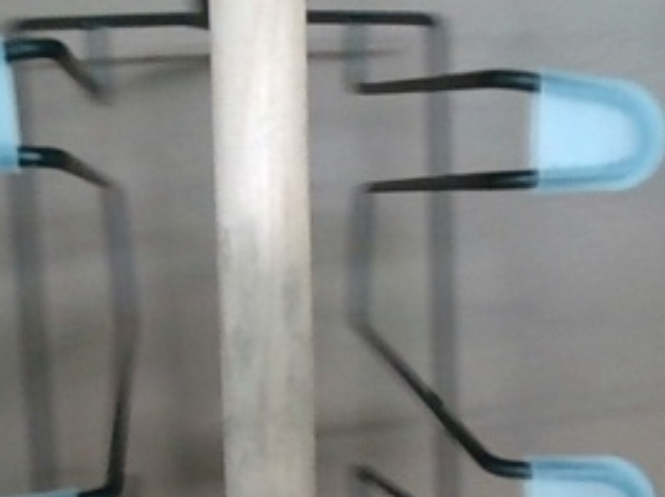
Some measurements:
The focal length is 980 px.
Prompt: Tell me how far into the scene the surface at (335,31) sits, measured from the camera.
Response: ~354 millimeters

Prompt: How far is the surface at (350,335) away from the surface at (455,297)?
Response: ~42 millimeters

Prompt: quick q: the surface at (46,84) under 560 millimeters from the cam?
Response: Yes

Prompt: What is the distance between the camera and the surface at (86,468)?
Response: ~356 millimeters

Prompt: Depth of the surface at (468,307) from the viewer?
Response: ~364 millimeters

Prompt: what is distance between the surface at (468,307) and the surface at (186,284)
Response: ~104 millimeters

Prompt: Checking: how far is the surface at (455,297) from my camera right now?
Response: ~363 millimeters

Prompt: Could you tell me how far apart the surface at (46,84) and the surface at (335,31) really are?
Response: ~103 millimeters

